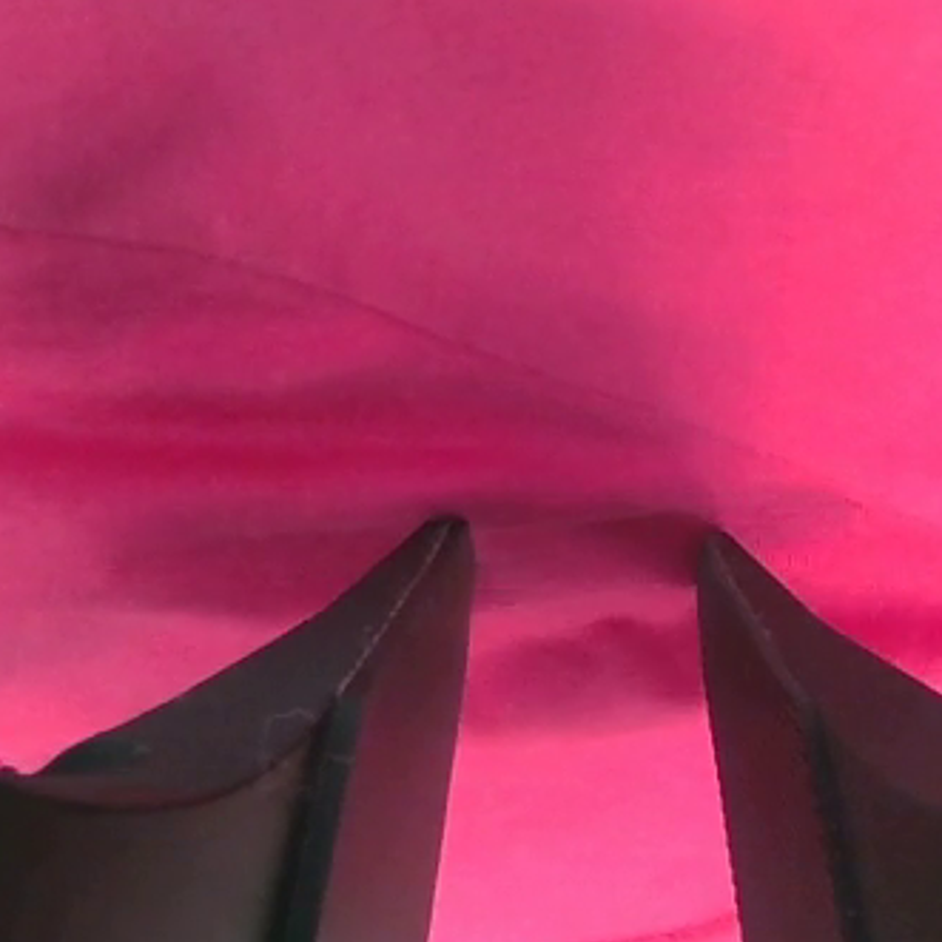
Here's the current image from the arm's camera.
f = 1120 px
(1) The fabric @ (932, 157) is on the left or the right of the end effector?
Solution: Right.
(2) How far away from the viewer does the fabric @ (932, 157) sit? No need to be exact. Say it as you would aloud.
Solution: Twelve centimetres.
